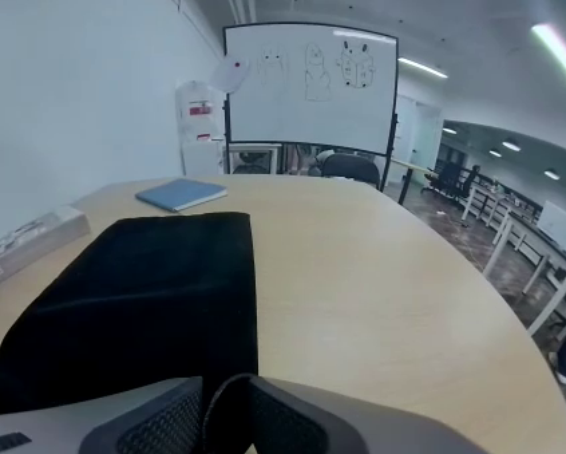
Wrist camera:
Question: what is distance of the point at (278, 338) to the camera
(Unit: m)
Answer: around 0.146 m

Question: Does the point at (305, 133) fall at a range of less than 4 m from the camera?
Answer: yep

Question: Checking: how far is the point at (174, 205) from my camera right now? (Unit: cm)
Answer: around 36.9 cm

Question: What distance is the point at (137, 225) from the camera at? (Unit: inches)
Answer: around 10.6 in

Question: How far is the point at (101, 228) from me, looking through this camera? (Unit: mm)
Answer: around 286 mm

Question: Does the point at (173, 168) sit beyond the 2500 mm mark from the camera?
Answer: nope

